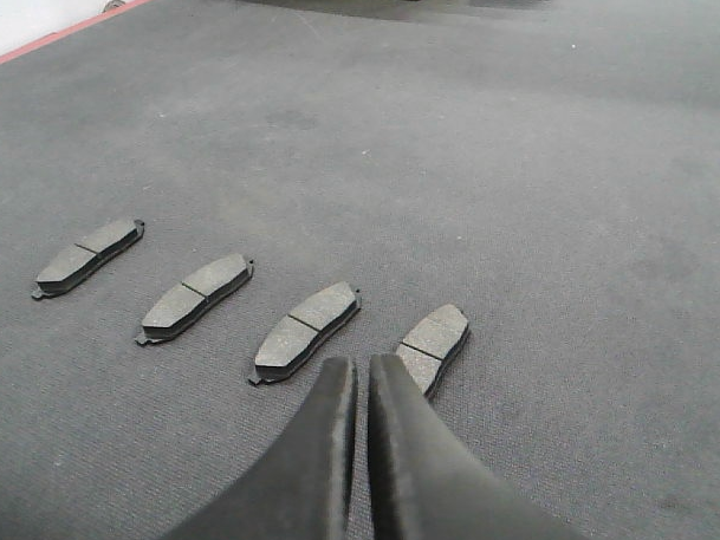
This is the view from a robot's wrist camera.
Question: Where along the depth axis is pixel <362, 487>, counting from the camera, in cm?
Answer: About 33.2 cm from the camera.

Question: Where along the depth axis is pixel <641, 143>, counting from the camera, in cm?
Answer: About 63.6 cm from the camera.

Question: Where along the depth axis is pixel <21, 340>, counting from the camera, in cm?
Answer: About 45.8 cm from the camera.

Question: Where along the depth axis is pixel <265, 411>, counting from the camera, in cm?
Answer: About 39.6 cm from the camera.

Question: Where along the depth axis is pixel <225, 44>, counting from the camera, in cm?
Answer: About 93.2 cm from the camera.

